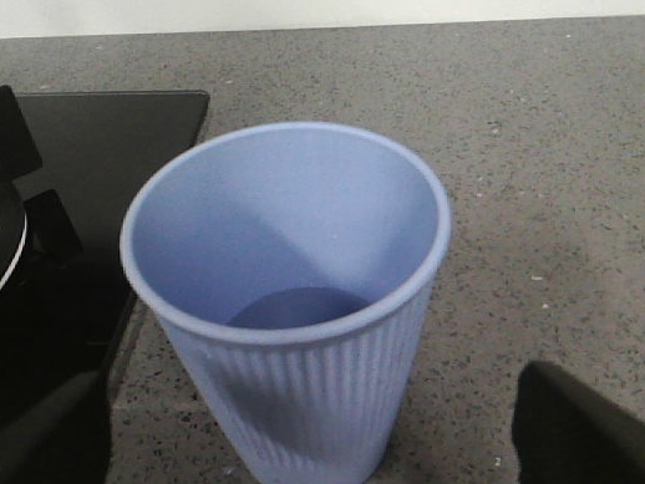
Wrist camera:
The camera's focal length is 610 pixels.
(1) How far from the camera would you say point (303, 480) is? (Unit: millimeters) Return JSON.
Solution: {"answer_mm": 197}
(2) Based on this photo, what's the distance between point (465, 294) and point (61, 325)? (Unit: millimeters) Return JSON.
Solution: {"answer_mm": 181}
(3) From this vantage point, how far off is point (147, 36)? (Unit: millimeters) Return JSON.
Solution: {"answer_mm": 478}
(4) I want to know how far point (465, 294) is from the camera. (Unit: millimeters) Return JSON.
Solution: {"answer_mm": 279}
